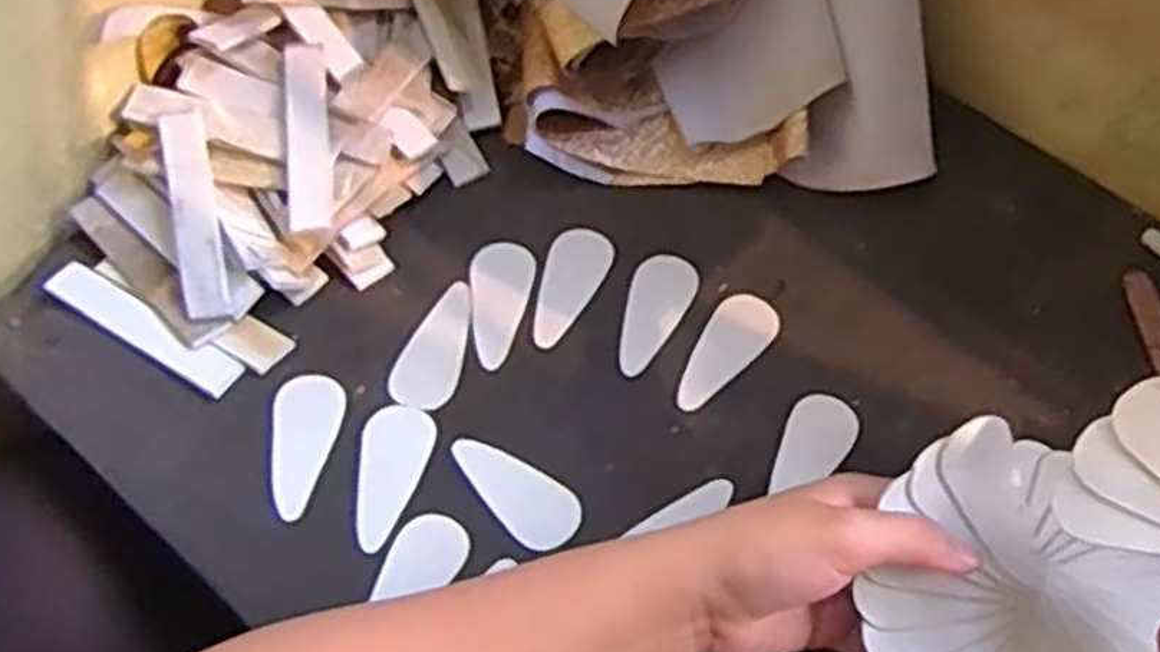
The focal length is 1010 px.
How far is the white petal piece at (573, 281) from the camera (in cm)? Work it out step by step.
Edge pixels: (594, 230), (536, 346)
Actual size ~ 6.6 cm
Size in the image = sqrt((594 - 536)**2 + (346 - 230)**2) = 130 px
Distance from the camera = focal length * actual size / size in the image = 1010 * 6.6 / 130 = 51.3 cm
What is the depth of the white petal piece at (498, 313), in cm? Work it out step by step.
Edge pixels: (516, 243), (483, 368)
Actual size ~ 6.5 cm
Size in the image = sqrt((516 - 483)**2 + (368 - 243)**2) = 129 px
Distance from the camera = focal length * actual size / size in the image = 1010 * 6.5 / 129 = 50.9 cm
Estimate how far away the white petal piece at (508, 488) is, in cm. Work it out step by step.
Edge pixels: (451, 449), (577, 530)
Actual size ~ 7.0 cm
Size in the image = sqrt((577 - 451)**2 + (530 - 449)**2) = 150 px
Distance from the camera = focal length * actual size / size in the image = 1010 * 7.0 / 150 = 47.1 cm
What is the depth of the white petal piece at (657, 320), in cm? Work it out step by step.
Edge pixels: (688, 262), (620, 370)
Actual size ~ 6.5 cm
Size in the image = sqrt((688 - 620)**2 + (370 - 262)**2) = 128 px
Distance from the camera = focal length * actual size / size in the image = 1010 * 6.5 / 128 = 51.3 cm
